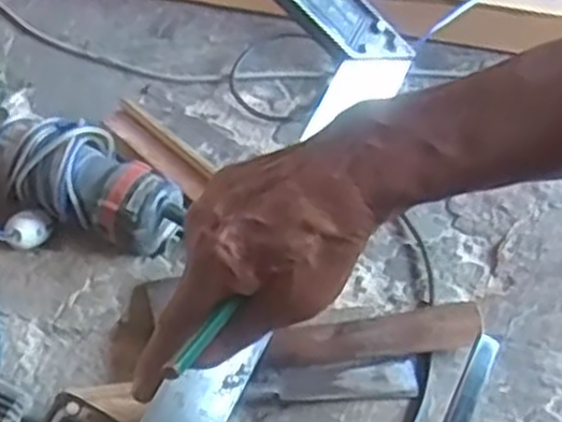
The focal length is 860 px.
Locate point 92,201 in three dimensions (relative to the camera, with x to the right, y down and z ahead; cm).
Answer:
(-17.2, -0.9, 78.9)

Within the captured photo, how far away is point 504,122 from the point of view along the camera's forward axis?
39.4cm

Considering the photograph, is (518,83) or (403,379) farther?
(403,379)

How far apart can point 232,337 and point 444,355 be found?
356mm

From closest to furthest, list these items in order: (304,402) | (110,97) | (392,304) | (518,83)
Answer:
1. (518,83)
2. (304,402)
3. (392,304)
4. (110,97)

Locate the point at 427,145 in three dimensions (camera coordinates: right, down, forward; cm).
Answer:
(6.7, -3.0, 39.9)

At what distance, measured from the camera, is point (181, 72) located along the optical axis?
1005 mm

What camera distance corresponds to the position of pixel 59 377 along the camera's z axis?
0.727m

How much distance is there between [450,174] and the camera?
15.69 inches

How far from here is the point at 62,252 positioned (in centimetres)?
81.3

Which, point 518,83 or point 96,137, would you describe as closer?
point 518,83

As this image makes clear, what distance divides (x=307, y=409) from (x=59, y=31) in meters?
0.602

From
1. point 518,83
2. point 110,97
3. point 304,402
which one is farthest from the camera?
point 110,97

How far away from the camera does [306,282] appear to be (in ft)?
1.311

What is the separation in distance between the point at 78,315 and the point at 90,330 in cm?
2.0

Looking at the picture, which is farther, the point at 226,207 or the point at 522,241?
the point at 522,241

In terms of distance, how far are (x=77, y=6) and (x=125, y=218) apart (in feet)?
1.444

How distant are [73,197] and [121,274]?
0.083m

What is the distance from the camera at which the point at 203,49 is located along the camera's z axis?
103.7 cm

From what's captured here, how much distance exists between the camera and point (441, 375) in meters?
0.722

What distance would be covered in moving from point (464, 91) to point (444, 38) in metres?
0.666

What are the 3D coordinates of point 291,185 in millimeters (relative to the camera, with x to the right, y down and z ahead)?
(5, -12, 408)

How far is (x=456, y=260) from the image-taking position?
32.37 inches
